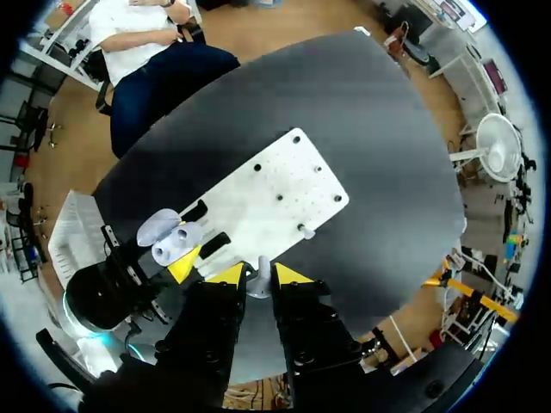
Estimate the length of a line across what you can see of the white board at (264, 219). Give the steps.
True size: about 15.8 cm
Endpoints: (231, 173), (286, 250)
Apparent size = sqrt((286 - 231)^2 + (250 - 173)^2) = 95 px
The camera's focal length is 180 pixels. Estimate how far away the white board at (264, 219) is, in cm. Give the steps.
Distance = focal length * true size / apparent size = 180 * 15.8 / 95 = 29.9 cm
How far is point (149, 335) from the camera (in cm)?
31.5
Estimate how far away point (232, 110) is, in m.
0.299
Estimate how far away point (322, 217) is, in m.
0.300
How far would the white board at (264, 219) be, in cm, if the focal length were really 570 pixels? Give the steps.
Distance = focal length * true size / apparent size = 570 * 15.8 / 95 = 94.8 cm
